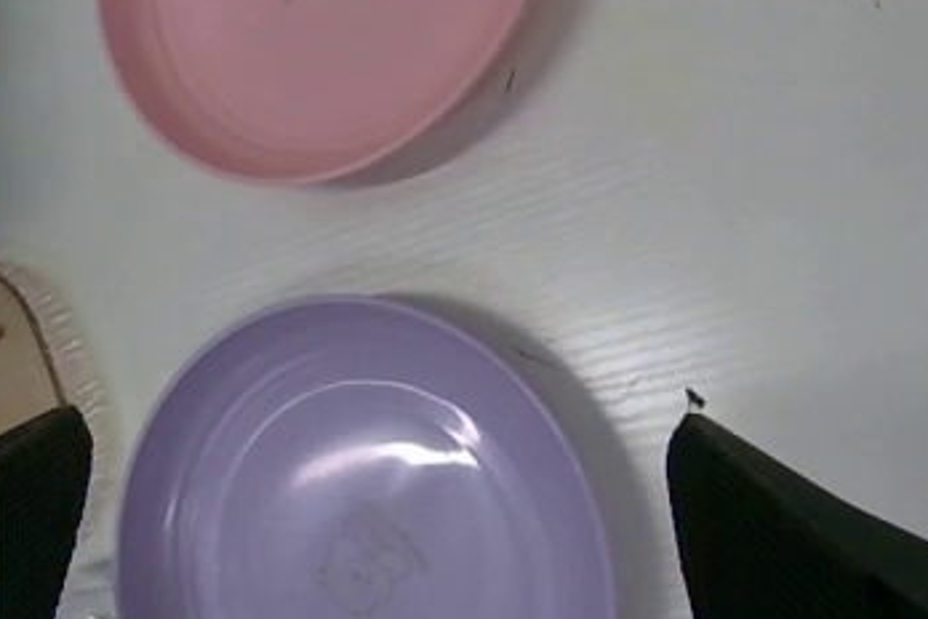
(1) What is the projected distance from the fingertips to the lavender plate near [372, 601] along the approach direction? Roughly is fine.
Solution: 3in.
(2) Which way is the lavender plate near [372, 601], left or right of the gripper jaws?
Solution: Left.
